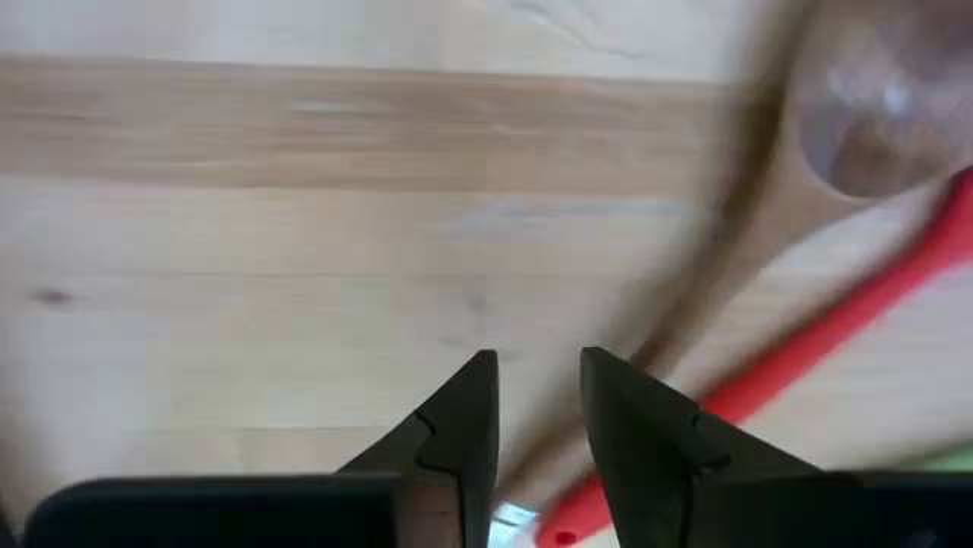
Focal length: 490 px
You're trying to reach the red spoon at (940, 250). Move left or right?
Right.
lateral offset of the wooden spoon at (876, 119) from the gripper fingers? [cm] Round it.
Right: 8 centimetres.
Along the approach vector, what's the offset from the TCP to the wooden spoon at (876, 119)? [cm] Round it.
2 centimetres.
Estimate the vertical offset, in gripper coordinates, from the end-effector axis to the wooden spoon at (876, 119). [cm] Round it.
Up: 5 centimetres.
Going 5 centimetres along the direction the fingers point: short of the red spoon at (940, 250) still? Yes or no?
No.
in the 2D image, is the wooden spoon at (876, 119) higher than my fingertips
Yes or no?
Yes.
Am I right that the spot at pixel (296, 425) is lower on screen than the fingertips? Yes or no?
Yes.
